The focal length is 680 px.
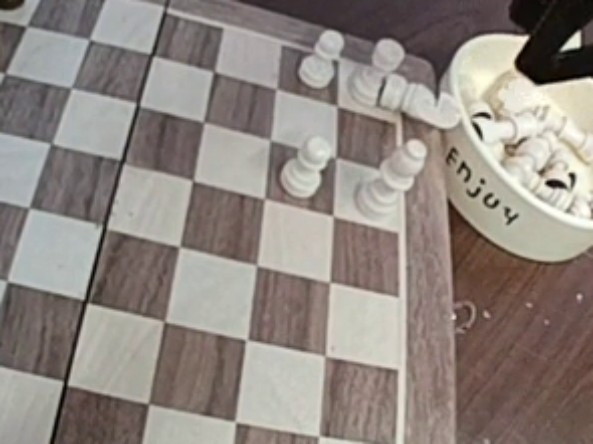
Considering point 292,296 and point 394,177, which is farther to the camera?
point 394,177

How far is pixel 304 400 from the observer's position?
0.765ft

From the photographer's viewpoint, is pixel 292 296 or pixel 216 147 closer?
pixel 292 296

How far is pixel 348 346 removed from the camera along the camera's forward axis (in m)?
0.250

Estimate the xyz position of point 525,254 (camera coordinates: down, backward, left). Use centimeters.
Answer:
(1.7, -33.1, -11.6)

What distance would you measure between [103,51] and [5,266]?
113 millimetres

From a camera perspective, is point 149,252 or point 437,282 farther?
point 437,282

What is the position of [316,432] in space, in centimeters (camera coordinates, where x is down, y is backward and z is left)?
(7.3, -22.8, -0.8)

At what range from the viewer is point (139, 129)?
0.879 ft

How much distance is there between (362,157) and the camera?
30.0cm

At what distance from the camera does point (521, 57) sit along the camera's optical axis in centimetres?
24.6

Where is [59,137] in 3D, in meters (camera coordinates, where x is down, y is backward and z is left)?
(-0.033, -0.253, 0.093)

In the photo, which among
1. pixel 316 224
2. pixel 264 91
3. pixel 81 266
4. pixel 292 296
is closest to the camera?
pixel 81 266

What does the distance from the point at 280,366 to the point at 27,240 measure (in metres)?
0.101

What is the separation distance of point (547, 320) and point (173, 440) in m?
0.198

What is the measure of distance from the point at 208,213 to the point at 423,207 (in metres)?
0.098

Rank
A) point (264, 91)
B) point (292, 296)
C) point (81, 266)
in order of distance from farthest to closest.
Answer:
point (264, 91) > point (292, 296) > point (81, 266)

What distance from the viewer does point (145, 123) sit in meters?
0.270

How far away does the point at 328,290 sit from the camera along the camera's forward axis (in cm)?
25.9

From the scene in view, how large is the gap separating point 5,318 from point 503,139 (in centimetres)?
26.3

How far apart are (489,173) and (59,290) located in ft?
0.650

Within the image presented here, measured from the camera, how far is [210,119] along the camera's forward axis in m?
0.282

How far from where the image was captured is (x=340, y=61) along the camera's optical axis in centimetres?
32.8
